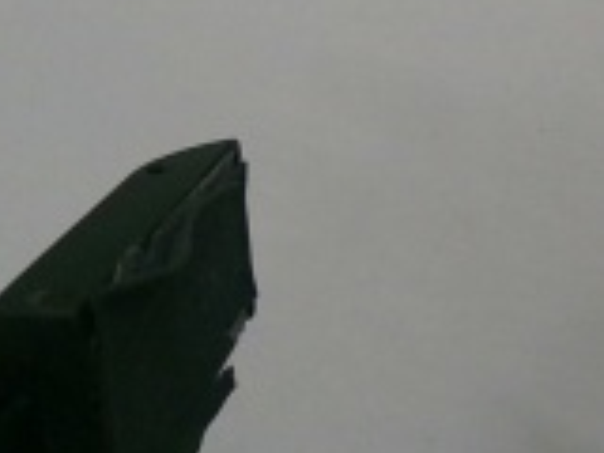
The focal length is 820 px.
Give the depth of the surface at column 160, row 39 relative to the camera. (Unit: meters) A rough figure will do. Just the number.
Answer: 0.23
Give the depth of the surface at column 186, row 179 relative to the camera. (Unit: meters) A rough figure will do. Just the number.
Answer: 0.09
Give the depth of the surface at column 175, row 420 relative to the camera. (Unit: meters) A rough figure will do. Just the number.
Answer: 0.08
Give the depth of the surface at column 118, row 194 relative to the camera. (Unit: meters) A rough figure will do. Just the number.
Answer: 0.09
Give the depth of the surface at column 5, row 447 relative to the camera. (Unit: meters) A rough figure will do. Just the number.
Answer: 0.07
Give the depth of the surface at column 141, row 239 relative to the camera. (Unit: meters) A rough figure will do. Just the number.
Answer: 0.08
